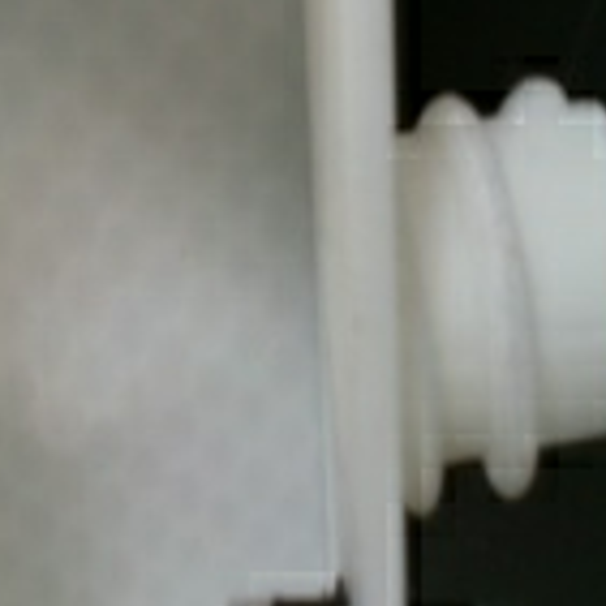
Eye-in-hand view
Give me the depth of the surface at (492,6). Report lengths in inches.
3.8
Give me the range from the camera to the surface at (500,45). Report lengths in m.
0.099
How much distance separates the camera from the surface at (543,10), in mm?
98
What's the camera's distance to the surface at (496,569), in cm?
11.9
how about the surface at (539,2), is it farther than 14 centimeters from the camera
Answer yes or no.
no
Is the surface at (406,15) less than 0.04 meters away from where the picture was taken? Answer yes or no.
no
